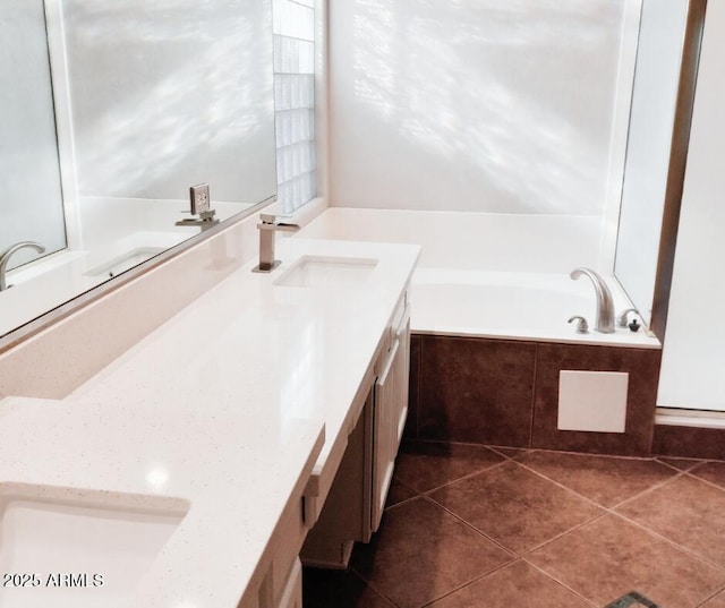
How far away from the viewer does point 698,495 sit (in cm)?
259

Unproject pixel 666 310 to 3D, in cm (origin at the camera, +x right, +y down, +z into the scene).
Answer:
(109, 2, 274)

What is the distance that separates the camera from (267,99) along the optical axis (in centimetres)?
270

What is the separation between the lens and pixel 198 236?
2078 millimetres

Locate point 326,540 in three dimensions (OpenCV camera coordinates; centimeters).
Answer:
(-10, 66, 211)

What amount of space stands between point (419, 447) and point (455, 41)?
190 centimetres

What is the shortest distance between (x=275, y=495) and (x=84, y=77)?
40.6 inches

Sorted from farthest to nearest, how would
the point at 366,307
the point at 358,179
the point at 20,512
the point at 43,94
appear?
the point at 358,179 → the point at 366,307 → the point at 43,94 → the point at 20,512

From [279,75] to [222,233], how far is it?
115cm

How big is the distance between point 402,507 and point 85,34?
66.7 inches

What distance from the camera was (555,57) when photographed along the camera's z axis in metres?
3.49

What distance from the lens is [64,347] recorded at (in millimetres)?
1415

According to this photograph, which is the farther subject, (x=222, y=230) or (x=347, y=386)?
(x=222, y=230)

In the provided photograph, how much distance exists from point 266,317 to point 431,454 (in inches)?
49.4

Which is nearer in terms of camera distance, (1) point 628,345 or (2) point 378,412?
(2) point 378,412

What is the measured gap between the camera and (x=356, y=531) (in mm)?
2047

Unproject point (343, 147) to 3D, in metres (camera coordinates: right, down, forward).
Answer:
(-0.09, -0.78, 3.78)

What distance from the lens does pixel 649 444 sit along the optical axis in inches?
112

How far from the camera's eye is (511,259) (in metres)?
3.76

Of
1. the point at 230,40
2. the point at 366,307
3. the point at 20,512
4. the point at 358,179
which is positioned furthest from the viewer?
the point at 358,179

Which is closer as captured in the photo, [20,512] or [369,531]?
[20,512]

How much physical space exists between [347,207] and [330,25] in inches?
34.5

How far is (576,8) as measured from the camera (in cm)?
342
